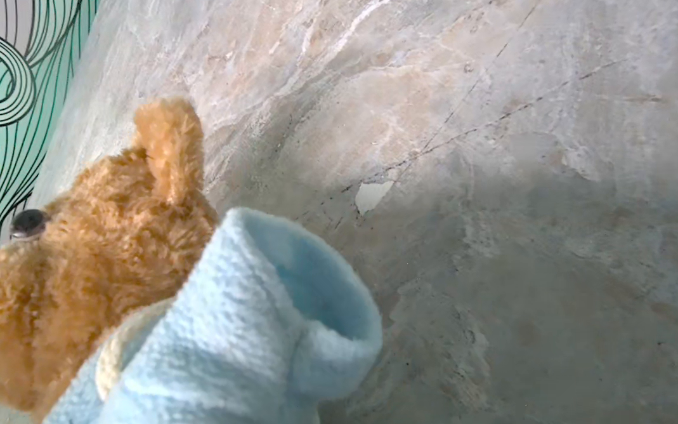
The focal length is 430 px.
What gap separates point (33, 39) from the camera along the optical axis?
22.92 inches

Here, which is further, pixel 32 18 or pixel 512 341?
pixel 32 18

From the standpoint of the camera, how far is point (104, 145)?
437 millimetres

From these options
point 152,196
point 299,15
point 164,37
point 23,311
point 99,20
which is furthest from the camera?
point 99,20

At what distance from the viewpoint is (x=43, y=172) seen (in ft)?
1.772

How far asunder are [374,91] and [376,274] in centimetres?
9.2

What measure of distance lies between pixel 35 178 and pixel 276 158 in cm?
53.4

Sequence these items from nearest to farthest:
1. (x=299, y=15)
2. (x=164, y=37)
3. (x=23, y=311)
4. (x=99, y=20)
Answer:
(x=23, y=311) → (x=299, y=15) → (x=164, y=37) → (x=99, y=20)

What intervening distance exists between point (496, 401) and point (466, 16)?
156mm

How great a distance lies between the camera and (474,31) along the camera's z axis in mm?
205

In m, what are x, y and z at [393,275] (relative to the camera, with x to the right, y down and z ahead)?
(0.023, 0.026, 0.191)

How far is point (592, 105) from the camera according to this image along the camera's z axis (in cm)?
16.7

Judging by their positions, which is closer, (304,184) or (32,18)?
(304,184)

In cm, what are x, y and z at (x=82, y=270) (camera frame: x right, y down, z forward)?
(-9.2, 2.0, 14.3)

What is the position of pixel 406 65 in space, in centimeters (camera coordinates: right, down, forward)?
(3.2, -6.9, 22.2)

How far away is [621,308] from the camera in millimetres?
143

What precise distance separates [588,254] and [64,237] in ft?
0.604

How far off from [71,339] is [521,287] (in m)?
0.159

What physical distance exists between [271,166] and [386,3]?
0.107 meters

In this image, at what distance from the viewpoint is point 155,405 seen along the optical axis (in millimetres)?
71

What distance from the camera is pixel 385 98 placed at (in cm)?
22.4

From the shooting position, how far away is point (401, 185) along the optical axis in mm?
203
